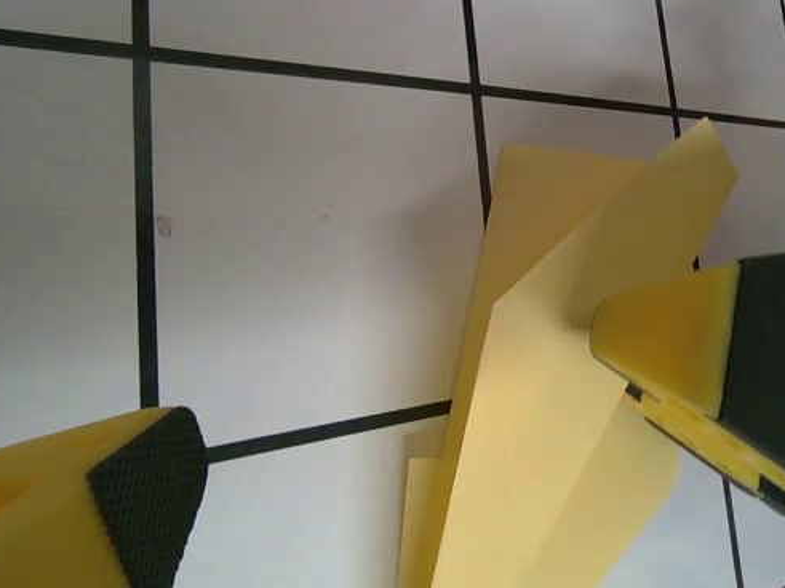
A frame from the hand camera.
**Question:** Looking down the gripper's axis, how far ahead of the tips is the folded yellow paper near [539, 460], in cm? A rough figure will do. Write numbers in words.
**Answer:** Six centimetres

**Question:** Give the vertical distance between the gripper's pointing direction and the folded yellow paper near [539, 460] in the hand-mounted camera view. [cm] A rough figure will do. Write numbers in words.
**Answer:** Down seven centimetres

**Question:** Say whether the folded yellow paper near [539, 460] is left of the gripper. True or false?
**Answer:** False

